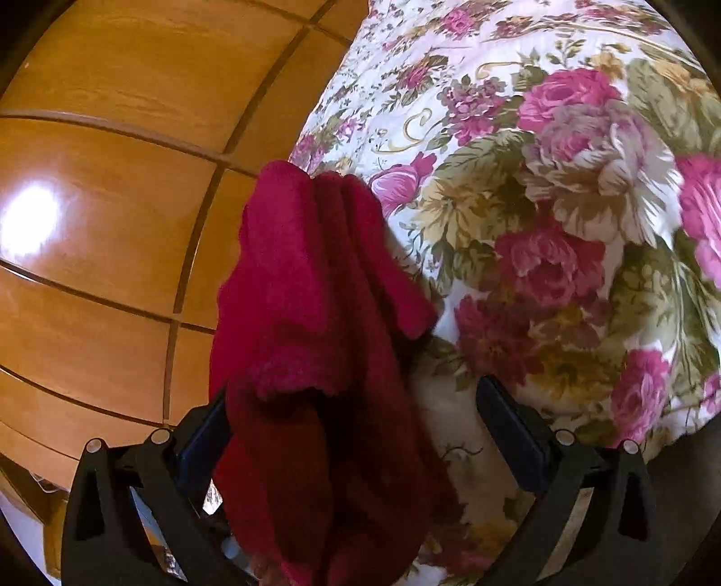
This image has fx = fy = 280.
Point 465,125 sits 0.133 m from the camera.
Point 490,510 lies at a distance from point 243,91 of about 0.690 m.
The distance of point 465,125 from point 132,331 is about 0.750 m.
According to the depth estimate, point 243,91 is 0.413 m from the camera.
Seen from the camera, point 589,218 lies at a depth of 0.071 m.
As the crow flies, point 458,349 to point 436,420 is 0.033 m.
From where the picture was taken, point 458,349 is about 0.109 m away.
